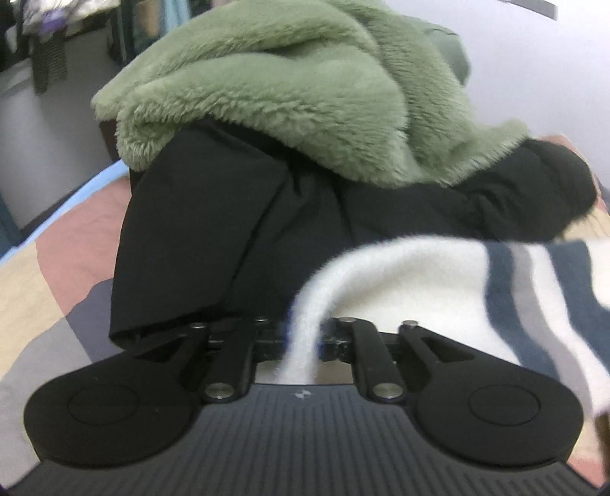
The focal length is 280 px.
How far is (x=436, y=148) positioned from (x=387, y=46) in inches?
5.89

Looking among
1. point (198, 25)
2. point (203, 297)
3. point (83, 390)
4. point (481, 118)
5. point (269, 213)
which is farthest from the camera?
point (481, 118)

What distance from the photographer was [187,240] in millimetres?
172

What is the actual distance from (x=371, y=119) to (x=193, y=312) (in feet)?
0.618

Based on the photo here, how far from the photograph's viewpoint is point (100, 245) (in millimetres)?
264

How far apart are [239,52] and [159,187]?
0.502 feet

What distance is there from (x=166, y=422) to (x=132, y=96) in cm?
29.1

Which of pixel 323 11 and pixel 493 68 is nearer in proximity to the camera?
pixel 323 11

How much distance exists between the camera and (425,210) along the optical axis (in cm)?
21.7

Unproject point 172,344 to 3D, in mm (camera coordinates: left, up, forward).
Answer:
(45, -34, 83)

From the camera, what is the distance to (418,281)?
16.1 centimetres

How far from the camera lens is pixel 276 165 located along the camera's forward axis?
198 mm

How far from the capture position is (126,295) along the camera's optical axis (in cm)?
15.3

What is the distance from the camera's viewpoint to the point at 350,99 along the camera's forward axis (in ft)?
0.659

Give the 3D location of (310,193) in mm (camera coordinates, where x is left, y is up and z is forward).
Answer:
(-3, 35, 202)

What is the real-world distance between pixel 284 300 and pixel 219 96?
167 mm

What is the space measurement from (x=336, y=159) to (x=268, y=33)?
0.158m

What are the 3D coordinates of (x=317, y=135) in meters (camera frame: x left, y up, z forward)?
(-0.008, 0.079, 0.201)

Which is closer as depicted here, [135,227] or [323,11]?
[135,227]

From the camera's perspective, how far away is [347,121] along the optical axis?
7.88 inches

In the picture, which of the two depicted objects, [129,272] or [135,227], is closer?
[129,272]

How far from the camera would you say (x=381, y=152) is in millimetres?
212

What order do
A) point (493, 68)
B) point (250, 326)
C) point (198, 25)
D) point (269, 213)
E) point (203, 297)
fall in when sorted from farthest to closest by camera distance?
point (493, 68)
point (198, 25)
point (269, 213)
point (203, 297)
point (250, 326)
